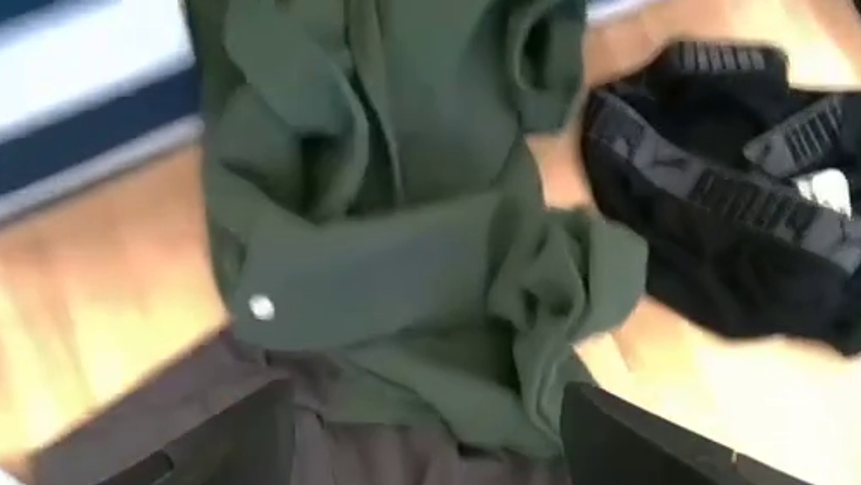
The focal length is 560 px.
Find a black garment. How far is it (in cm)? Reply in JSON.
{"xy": [746, 190], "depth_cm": 36.3}
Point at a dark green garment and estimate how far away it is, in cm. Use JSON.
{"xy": [402, 242], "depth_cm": 29.7}
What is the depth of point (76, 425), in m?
0.362
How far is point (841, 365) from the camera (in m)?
0.382
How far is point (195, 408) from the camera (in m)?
0.363
